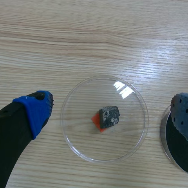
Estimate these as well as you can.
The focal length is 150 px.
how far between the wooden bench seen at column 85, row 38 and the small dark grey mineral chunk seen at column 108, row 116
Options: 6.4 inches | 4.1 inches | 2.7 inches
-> 4.1 inches
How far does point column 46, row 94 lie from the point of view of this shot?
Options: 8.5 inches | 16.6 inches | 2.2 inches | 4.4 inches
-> 4.4 inches
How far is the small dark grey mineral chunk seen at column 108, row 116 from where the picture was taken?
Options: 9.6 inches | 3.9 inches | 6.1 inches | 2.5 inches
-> 6.1 inches
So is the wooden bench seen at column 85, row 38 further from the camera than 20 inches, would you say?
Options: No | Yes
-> No
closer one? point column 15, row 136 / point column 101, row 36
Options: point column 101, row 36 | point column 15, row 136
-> point column 15, row 136
